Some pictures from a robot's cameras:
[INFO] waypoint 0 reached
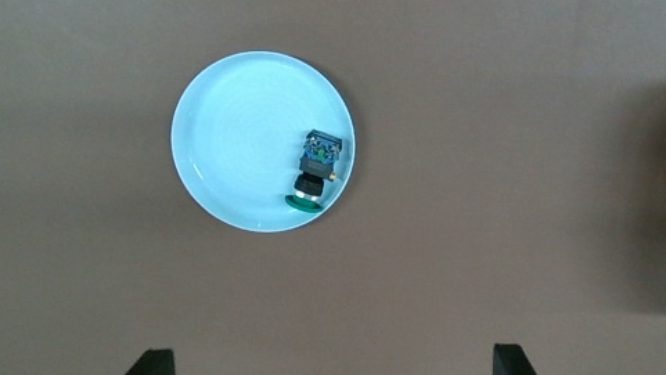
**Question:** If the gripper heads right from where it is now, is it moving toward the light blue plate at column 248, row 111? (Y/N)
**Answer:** N.

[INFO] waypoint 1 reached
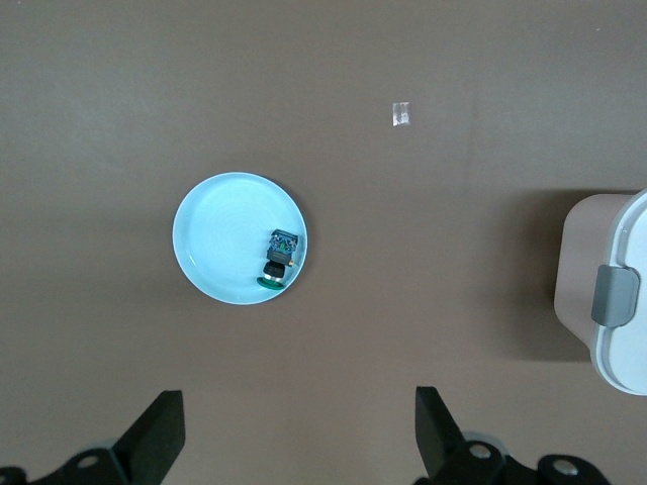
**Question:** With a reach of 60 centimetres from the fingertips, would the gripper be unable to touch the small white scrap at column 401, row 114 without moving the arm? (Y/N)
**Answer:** N.

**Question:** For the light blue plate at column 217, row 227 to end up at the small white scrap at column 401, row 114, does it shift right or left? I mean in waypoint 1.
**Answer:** Right.

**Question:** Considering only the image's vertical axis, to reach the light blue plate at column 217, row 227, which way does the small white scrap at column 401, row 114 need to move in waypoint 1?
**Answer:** Down.

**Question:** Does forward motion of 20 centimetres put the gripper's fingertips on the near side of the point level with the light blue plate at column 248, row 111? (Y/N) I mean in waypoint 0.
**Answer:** Y.

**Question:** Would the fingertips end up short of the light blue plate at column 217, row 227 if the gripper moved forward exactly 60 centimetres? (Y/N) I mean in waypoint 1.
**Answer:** N.

